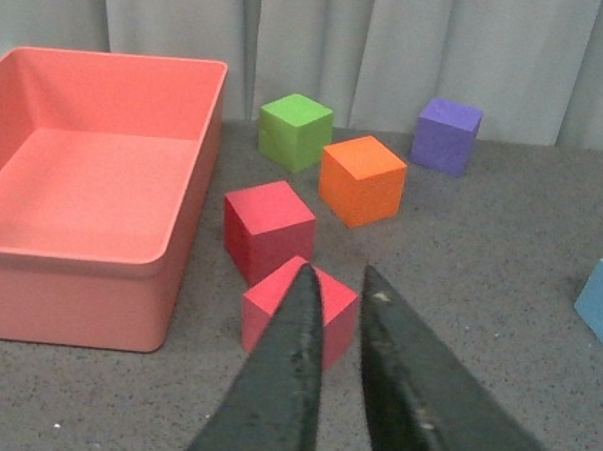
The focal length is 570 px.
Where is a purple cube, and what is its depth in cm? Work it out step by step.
Position in the image: (446, 124)
Edges: (435, 169), (454, 103)
Apparent size = sqrt((454 - 435)**2 + (169 - 103)**2) = 69 px
Real size ~ 7.8 cm
Depth = focal length * real size / apparent size = 570 * 7.8 / 69 = 64.4 cm
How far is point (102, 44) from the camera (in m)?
0.726
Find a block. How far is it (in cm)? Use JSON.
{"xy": [269, 224], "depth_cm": 46.7}
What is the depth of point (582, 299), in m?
0.478
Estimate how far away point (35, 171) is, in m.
0.609
